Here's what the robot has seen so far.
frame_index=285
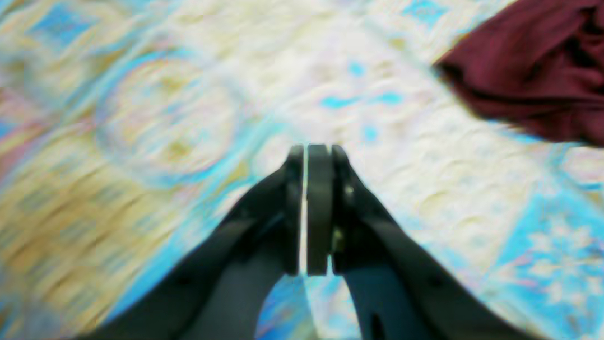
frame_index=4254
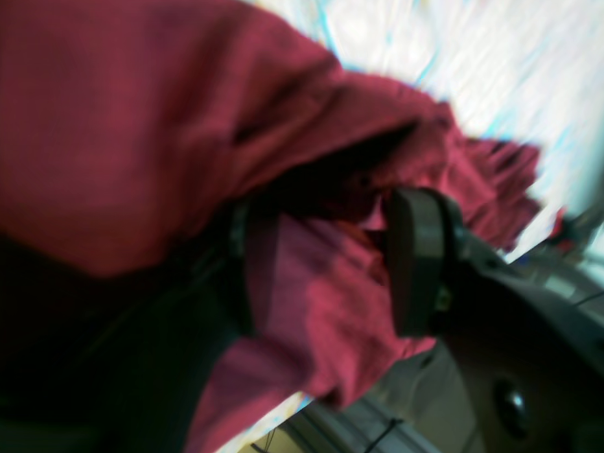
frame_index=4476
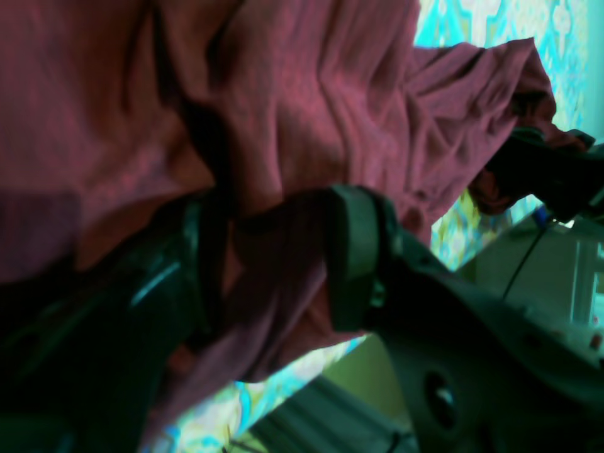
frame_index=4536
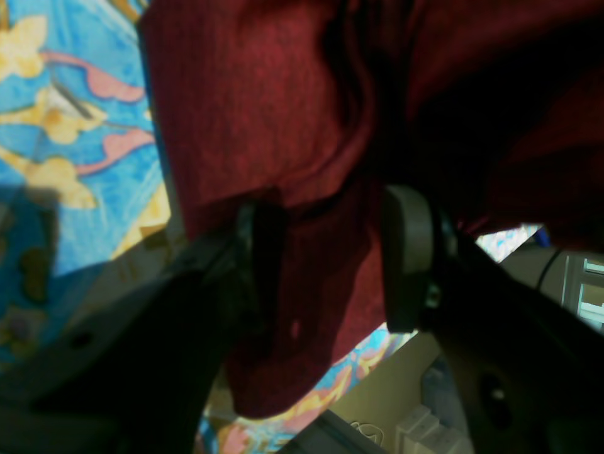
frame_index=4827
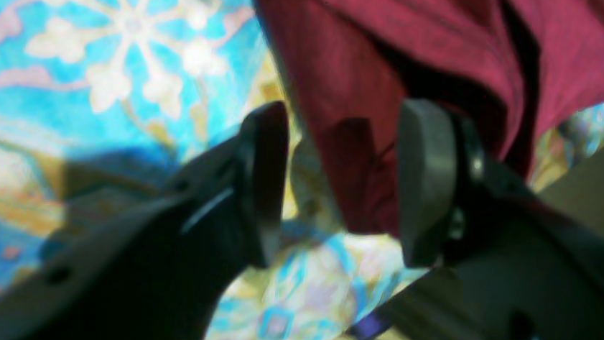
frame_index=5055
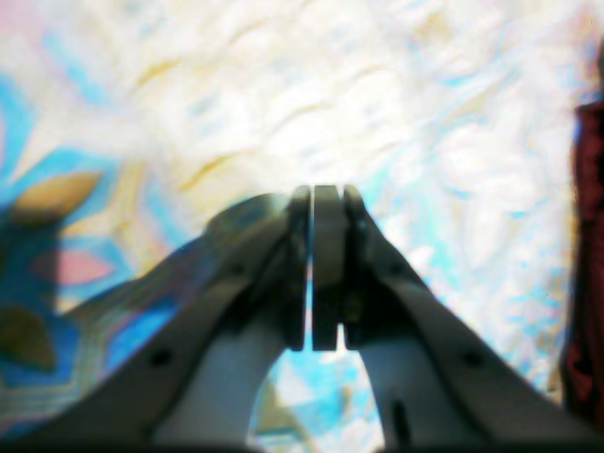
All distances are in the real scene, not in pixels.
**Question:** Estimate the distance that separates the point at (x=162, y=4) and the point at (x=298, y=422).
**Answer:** 13.3 cm

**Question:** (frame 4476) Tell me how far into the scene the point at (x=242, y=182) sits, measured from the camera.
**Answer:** 11.5 cm

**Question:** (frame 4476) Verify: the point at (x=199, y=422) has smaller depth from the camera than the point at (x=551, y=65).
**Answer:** yes

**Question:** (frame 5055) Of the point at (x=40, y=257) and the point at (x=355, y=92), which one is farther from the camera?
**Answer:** the point at (x=355, y=92)

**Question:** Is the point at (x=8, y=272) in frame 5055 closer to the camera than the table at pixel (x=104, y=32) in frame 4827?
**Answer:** yes

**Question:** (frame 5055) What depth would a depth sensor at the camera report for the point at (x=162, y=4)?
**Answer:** 10.2 cm

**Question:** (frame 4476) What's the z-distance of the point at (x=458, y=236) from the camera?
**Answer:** 31.0 cm

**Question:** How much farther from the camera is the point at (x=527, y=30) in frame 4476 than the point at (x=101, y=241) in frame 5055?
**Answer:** 25.3 cm

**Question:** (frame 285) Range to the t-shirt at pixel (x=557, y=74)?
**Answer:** 21.2 cm

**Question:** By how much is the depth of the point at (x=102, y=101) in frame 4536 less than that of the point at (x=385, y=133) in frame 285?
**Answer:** 10.4 cm

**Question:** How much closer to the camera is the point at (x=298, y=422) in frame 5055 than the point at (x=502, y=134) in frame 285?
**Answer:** 8.0 cm

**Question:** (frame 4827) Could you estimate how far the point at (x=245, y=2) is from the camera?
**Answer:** 15.0 cm

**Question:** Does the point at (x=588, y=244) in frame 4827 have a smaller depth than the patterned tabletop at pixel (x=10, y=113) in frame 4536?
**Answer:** yes

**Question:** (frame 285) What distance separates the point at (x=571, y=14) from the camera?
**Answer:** 22.5 cm

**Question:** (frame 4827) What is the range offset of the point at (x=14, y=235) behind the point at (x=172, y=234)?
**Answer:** 6.2 cm

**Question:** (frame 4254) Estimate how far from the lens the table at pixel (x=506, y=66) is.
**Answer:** 27.3 cm

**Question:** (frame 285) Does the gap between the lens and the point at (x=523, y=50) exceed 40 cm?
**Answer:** no

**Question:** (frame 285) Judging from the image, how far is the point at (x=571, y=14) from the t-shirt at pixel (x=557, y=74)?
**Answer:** 5.6 cm

